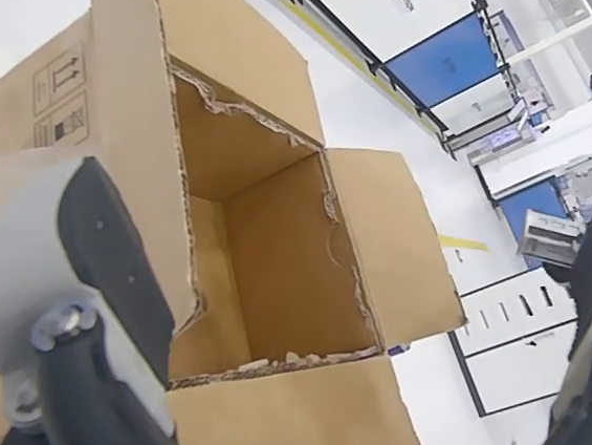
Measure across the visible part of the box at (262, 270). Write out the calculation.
Actual size ~ 42.8 cm
Opposite edges: (50, 40), (414, 435)
Size in the image = sqrt((414 - 50)**2 + (435 - 40)**2) = 537 px
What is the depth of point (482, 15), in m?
4.003
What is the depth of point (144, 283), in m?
0.109
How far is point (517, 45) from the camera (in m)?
6.332
